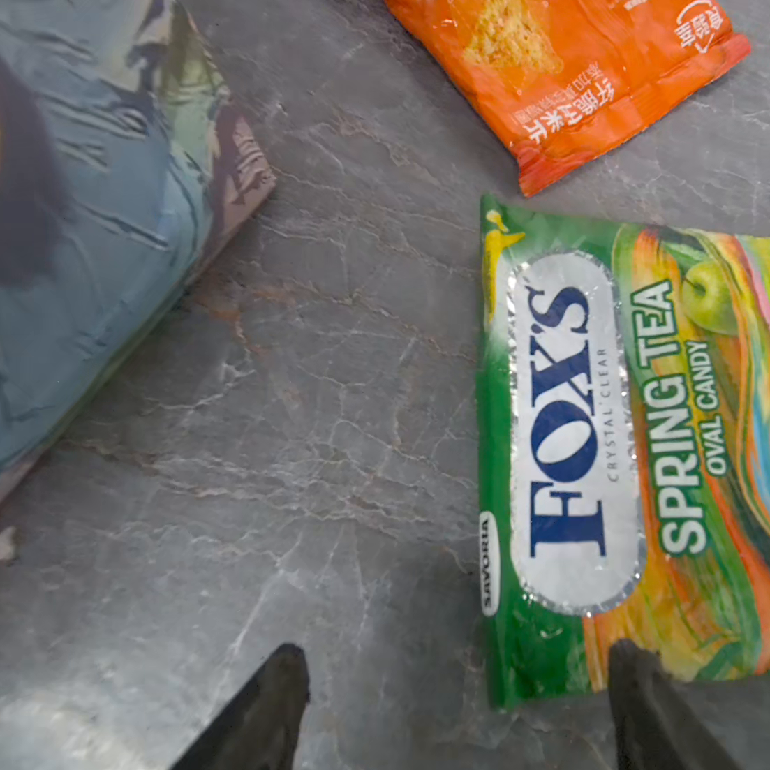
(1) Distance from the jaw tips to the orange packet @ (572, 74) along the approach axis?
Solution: around 16.3 cm
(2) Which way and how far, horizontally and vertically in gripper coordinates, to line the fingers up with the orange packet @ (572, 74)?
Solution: 5.0 cm to the right, 11.2 cm up
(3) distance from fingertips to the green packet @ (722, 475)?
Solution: around 8.5 cm
